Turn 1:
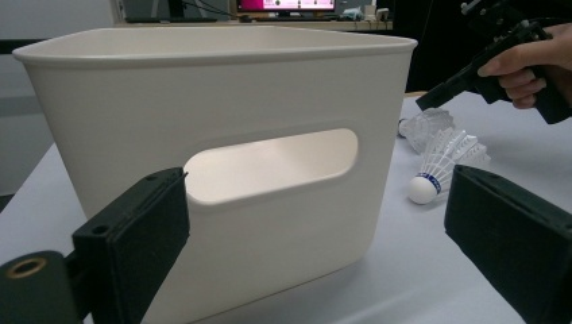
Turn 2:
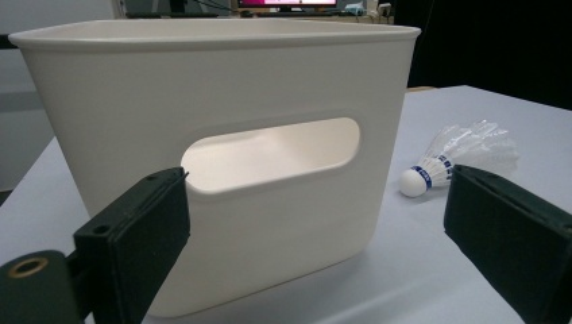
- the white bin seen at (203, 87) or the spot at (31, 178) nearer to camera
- The white bin seen at (203, 87).
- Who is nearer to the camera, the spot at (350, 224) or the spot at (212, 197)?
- The spot at (212, 197).
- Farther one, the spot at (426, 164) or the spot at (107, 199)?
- The spot at (426, 164).
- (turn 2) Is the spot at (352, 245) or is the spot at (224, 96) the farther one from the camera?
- The spot at (352, 245).
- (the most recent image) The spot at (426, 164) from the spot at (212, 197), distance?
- 21.8 cm.
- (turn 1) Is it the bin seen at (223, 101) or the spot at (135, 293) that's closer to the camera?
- The spot at (135, 293).
